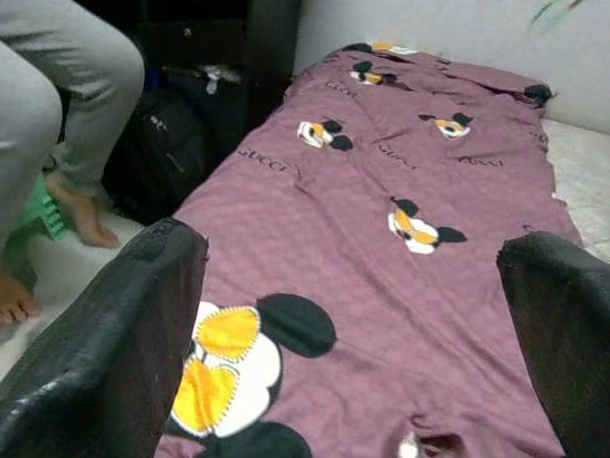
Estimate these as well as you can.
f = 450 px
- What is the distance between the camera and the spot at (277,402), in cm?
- I'd estimate 44.0 cm.
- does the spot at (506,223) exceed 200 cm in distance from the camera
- no
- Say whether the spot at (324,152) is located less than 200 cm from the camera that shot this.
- yes
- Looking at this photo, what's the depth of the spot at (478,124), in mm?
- Maybe 1078 mm.
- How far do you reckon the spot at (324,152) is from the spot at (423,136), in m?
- Close to 0.250 m.
